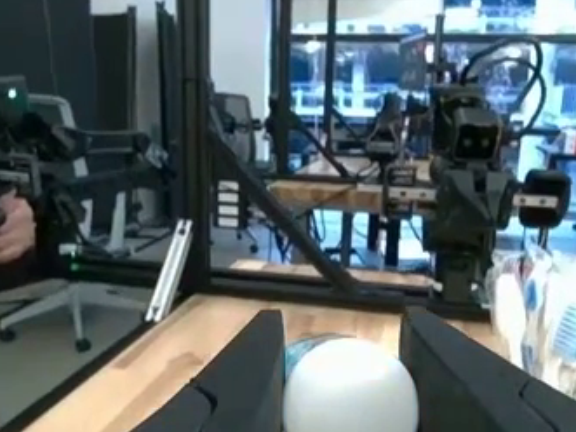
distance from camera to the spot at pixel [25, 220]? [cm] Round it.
Approximately 77 cm
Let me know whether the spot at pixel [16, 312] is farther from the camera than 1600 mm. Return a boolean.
True
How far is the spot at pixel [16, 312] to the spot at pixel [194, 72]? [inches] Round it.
Approximately 92 in
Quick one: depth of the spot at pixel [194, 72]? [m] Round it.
Approximately 0.75 m
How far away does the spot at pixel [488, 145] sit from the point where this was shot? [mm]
Approximately 582 mm
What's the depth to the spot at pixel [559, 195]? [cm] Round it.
Approximately 57 cm
